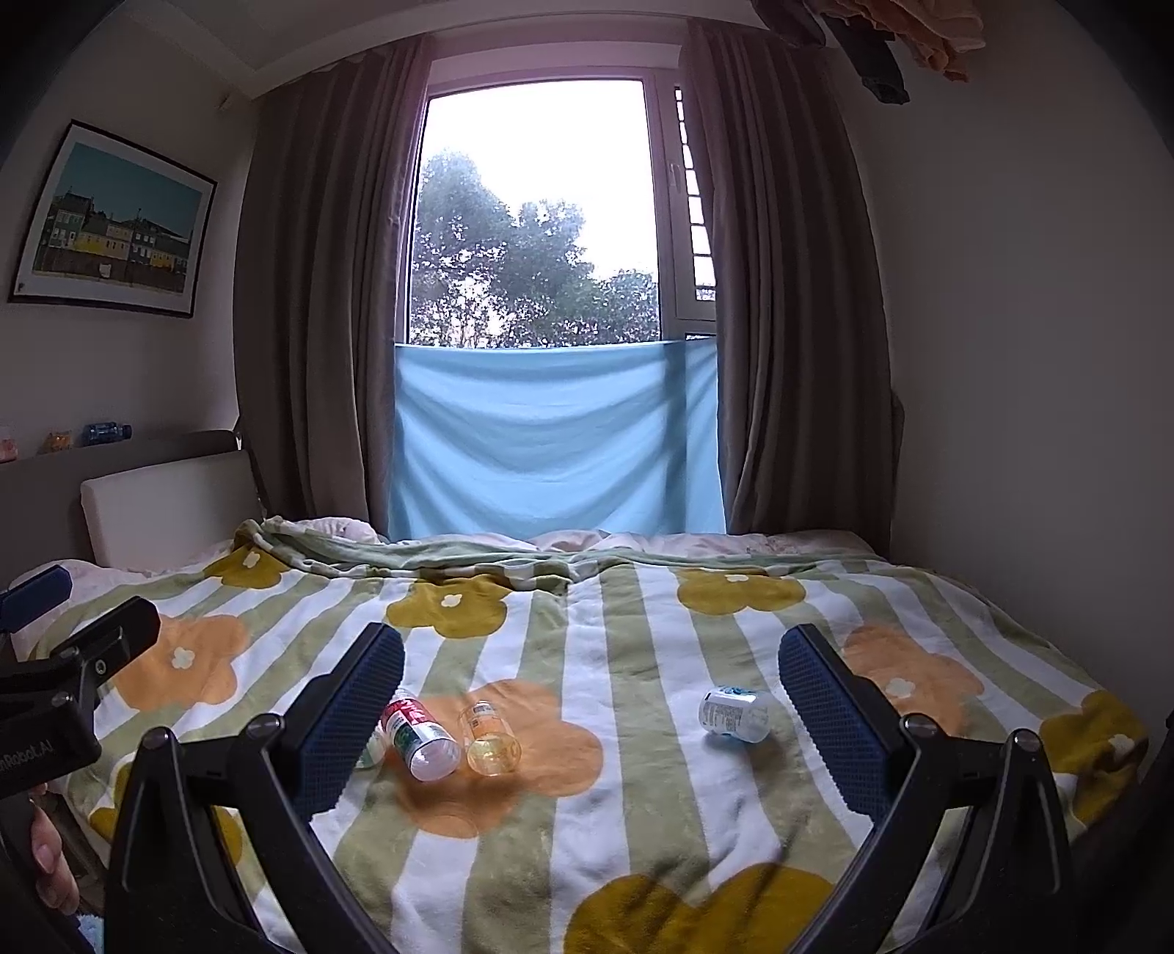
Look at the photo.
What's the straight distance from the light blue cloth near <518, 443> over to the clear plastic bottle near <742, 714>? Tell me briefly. roughly 1.102 metres
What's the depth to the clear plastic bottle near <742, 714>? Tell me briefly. Roughly 0.434 metres from the viewpoint.
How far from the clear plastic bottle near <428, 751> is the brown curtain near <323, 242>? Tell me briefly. Around 1.370 metres.
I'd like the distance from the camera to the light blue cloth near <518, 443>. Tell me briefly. Close to 1.383 metres.
